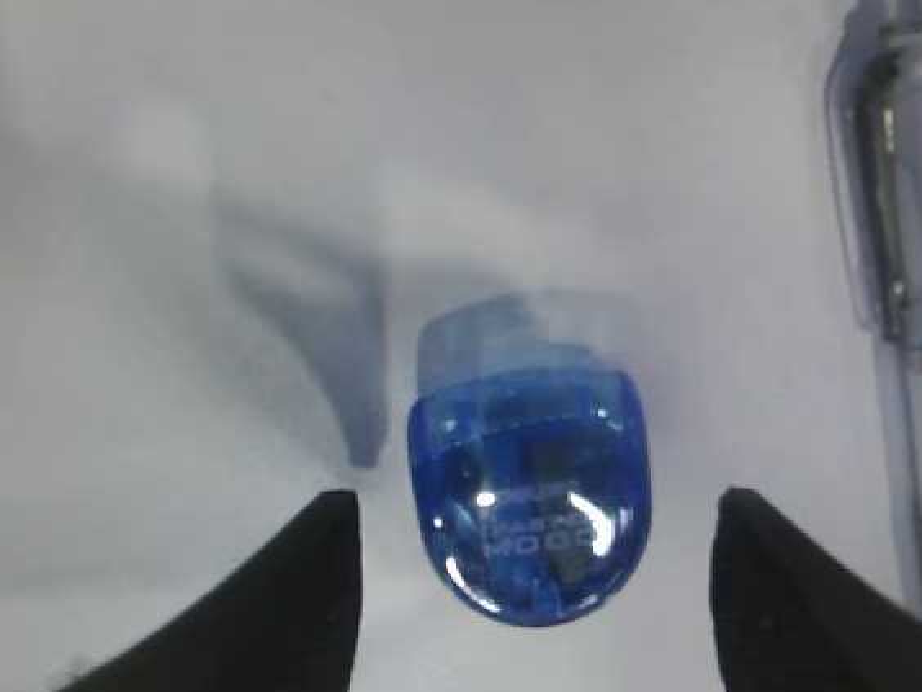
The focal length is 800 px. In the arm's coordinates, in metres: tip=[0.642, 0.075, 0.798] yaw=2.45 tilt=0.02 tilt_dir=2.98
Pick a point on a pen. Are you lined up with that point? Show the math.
Pen: pixel (913, 116)
Going straight down, the gripper lands at: (538, 543)
Error right in the image ~ 0.051 m
Error up in the image ~ 0.062 m
Image right, in the arm's axes = (cos(yaw), sin(yaw)) = (cos(2.45), sin(2.45)) = (-0.770, 0.638)
Image up, in the arm's axes = (-sin(yaw), cos(yaw)) = (-0.638, -0.770)
Move = error right * image right + error up * image up = 0.051 * (-0.770, 0.638) + 0.062 * (-0.638, -0.770) = (-0.079, -0.015) m
Target = tip + move = (0.642, 0.075) + (-0.079, -0.015) = (0.563, 0.060) m
Length of the move = sqrt((-0.079)**2 + (-0.015)**2) = 0.080 m
Lined up (within 0.02 m)? 0.080 >= 0.02, so no
